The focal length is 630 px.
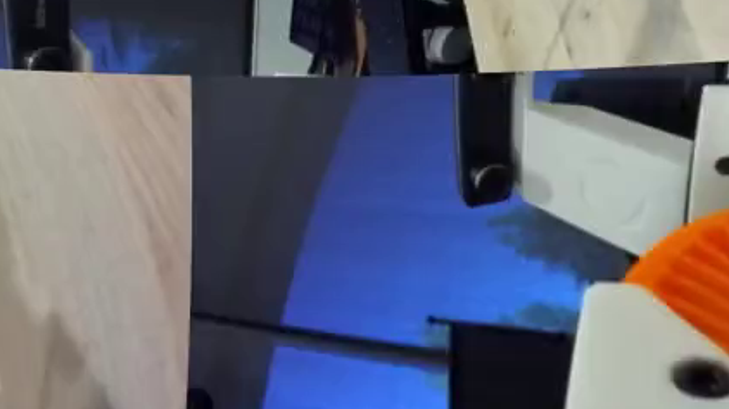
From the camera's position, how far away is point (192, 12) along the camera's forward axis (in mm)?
2157

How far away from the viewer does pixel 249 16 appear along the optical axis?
85.89 inches

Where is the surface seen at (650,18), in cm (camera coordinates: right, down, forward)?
(13.8, -9.1, 31.9)

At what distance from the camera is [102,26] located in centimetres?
209.7

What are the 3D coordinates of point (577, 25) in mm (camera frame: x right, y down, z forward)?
(126, -107, 386)

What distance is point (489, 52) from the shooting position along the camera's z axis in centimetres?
52.3

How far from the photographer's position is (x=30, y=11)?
26.7 centimetres

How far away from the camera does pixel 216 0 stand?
2.18 m

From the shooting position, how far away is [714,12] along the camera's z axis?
27.7 cm

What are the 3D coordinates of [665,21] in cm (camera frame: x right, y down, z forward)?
(14.0, -8.6, 30.7)

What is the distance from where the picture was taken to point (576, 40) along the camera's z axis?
0.39 m

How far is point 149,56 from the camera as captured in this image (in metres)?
2.09
